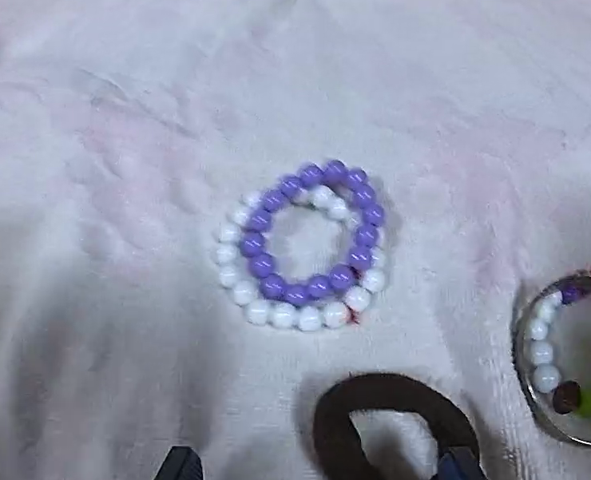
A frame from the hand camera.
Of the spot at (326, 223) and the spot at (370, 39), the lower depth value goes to the spot at (326, 223).
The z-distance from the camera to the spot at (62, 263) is 17.3 cm.
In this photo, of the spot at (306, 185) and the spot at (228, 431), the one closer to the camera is the spot at (228, 431).
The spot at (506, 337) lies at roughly 15.0 cm from the camera.
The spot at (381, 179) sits 20.3 cm from the camera.
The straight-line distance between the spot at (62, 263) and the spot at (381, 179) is 13.2 cm.
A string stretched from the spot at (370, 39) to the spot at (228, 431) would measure 27.3 cm.
